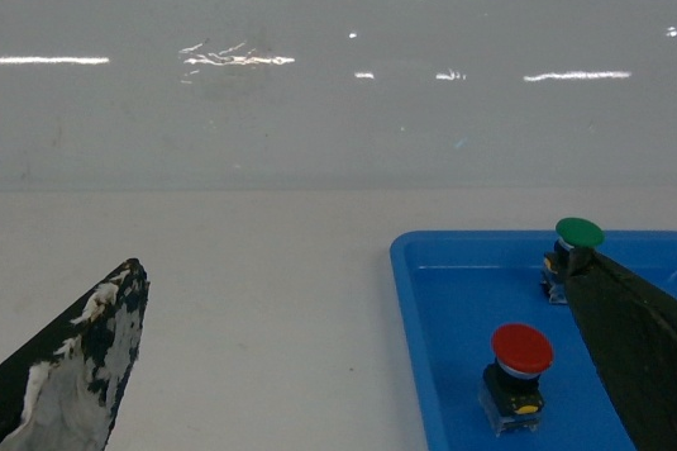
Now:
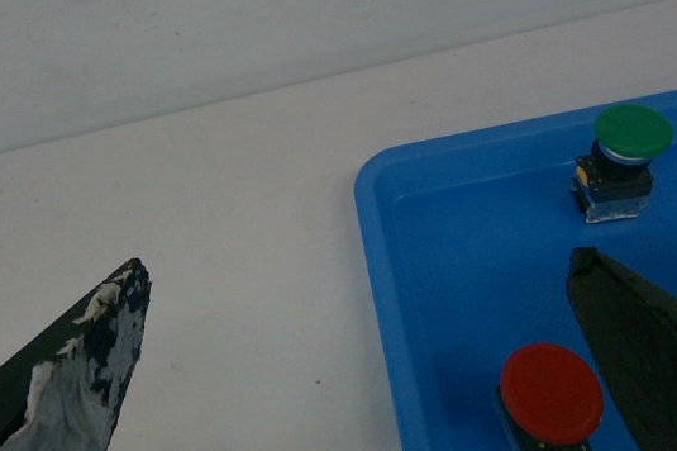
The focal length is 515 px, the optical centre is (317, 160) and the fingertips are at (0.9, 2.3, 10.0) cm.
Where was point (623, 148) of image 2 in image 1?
[574, 240]
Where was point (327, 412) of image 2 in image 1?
[357, 387]
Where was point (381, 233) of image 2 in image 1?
[410, 277]
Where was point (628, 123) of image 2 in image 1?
[578, 226]
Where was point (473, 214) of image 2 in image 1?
[472, 287]
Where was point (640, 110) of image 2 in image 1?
[585, 221]
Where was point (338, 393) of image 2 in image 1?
[366, 378]
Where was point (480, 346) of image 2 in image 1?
[471, 363]
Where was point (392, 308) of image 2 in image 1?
[417, 319]
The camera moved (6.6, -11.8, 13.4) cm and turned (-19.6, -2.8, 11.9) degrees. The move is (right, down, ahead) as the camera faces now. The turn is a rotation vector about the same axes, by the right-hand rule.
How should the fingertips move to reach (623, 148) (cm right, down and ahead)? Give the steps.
Match in image 1: (574, 240)
Lens distortion: small
With the camera's turn undone = (574, 240) rotated by (19.6, 2.8, -11.9) degrees = (606, 2)
Shift in y = 2 - 148 = -146 px
Pixels from centre = 2 - 160 = -158 px
Depth = (focal length * move down - pixels from centre * move ahead) / shift = (515 * (-11.8) - (-158) * 13.4) / (-146) = (-6077 - (-2117.2)) / (-146) = -3959.8 / (-146) = 27.1 cm
Right of the camera = (x - centre x) * depth / focal length = (623 - 317) * 27.1 / 515 = 16.1 cm
Down from the camera = (y - centre y) * depth / focal length = (148 - 160) * 27.1 / 515 = -0.6 cm
Offset = (right, down, depth) - fingertips = (16.1, -0.6, 27.1) - (0.9, 2.3, 10.0) = (15.2, -2.9, 17.1) cm
Would the fingertips close on that exact spot? no
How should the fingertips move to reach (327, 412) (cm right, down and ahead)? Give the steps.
Match in image 1: (357, 387)
Lens distortion: small
With the camera's turn undone = (357, 387) rotated by (19.6, 2.8, -11.9) degrees = (403, 185)
Shift in y = 185 - 412 = -227 px
Pixels from centre = 185 - 160 = 25 px
Depth = (focal length * move down - pixels from centre * move ahead) / shift = (515 * (-11.8) - 25 * 13.4) / (-227) = (-6077 - 335) / (-227) = -6412 / (-227) = 28.2 cm
Right of the camera = (x - centre x) * depth / focal length = (327 - 317) * 28.2 / 515 = 0.5 cm
Down from the camera = (y - centre y) * depth / focal length = (412 - 160) * 28.2 / 515 = 13.8 cm
Offset = (right, down, depth) - fingertips = (0.5, 13.8, 28.2) - (0.9, 2.3, 10.0) = (-0.4, 11.5, 18.2) cm
Would the fingertips close on that exact spot? no
